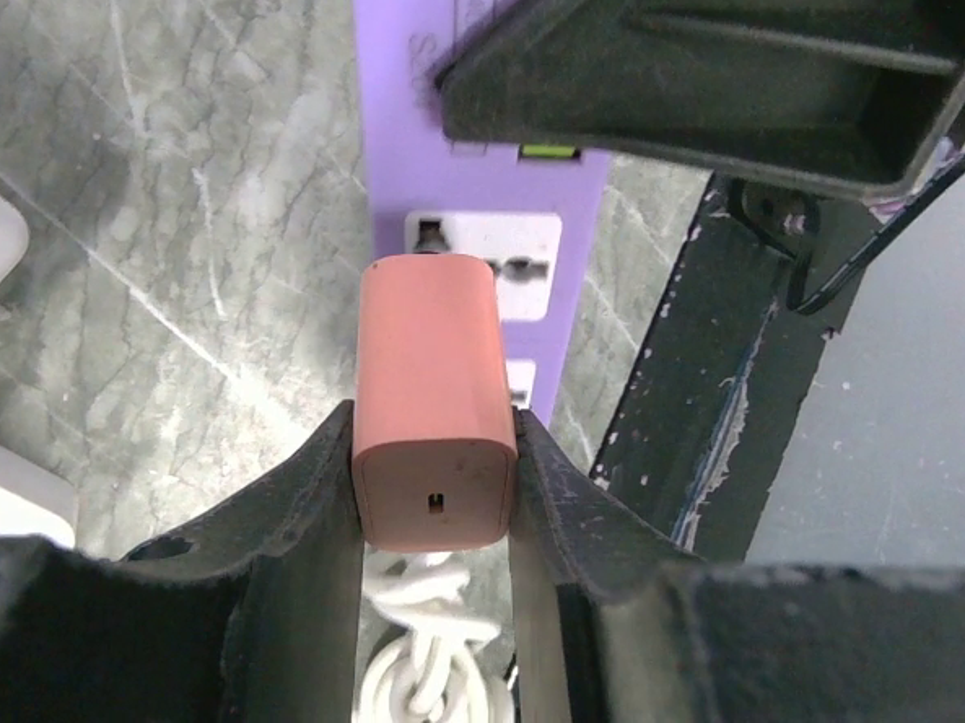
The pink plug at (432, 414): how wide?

About 2.5 cm.

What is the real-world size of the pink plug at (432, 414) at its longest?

I'd say 5.4 cm.

